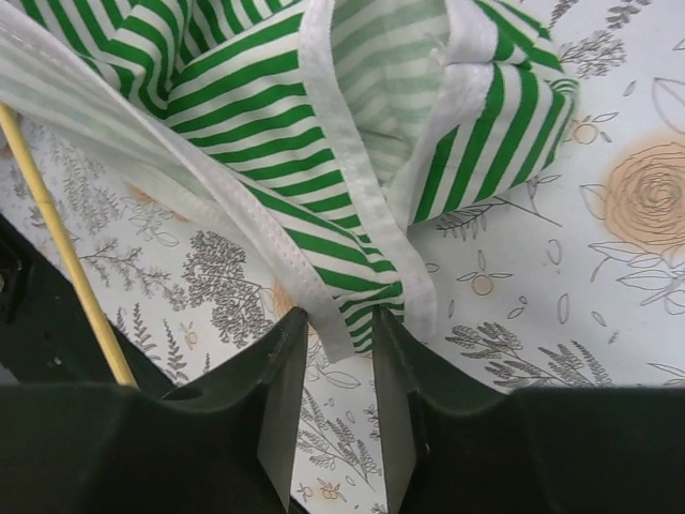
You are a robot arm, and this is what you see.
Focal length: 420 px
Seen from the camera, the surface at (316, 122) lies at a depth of 13.5 centimetres.
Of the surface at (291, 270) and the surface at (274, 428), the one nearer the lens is the surface at (274, 428).
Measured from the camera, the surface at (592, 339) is 17.5 centimetres away.
